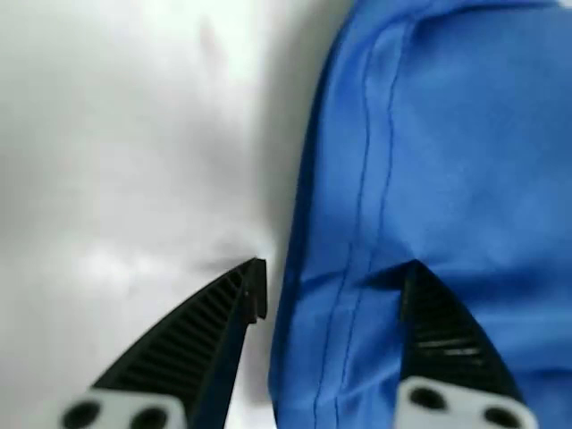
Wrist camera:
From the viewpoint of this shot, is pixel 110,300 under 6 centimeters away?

no

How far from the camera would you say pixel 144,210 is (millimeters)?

Depth: 116 millimeters.

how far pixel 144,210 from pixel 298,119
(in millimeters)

It comes to 51 millimeters.

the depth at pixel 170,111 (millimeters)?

That's 104 millimeters.

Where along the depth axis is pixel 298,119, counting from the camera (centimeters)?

It's about 10.6 centimeters away.

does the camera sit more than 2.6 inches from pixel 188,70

yes

